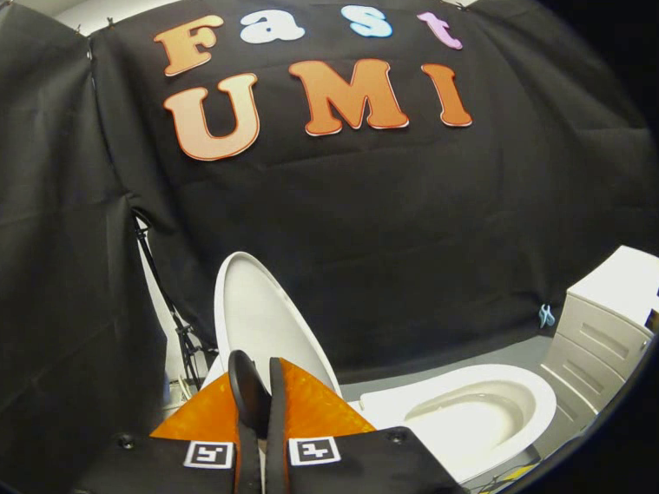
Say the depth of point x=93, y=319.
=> 0.583 meters
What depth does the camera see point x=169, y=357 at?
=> 1.058 meters
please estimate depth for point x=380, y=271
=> 1.023 meters
